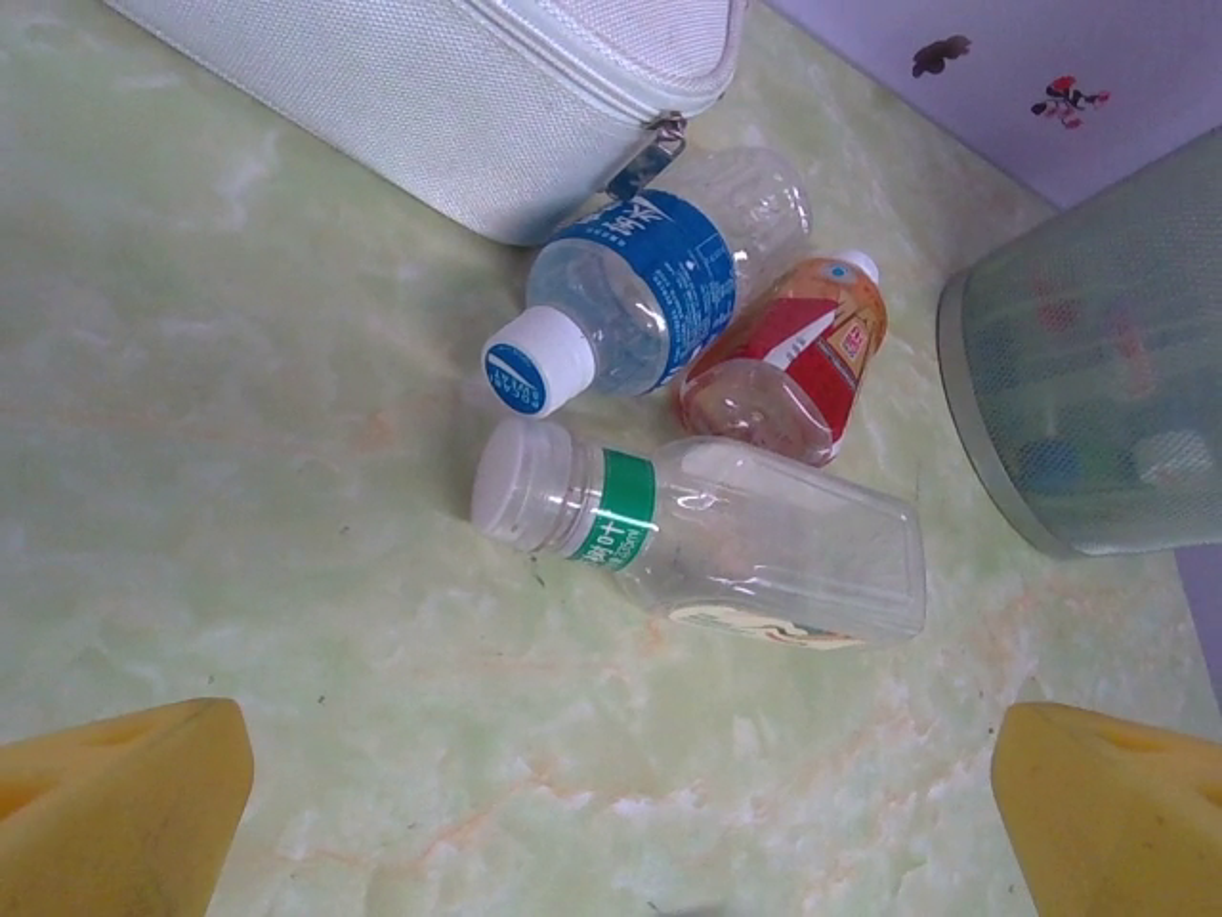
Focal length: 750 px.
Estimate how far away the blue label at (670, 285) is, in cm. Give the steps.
Actual span ≈ 5.7 cm
Edges: (617, 205), (709, 343)
Span in pixels = √((709 − 617)² + (343 − 205)²) = 166 px
Distance from the camera = focal length × actual span / span in pixels = 750 × 5.7 / 166 = 25.8 cm
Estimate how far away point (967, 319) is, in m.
0.462
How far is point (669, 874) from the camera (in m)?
0.250
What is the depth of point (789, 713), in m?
0.304
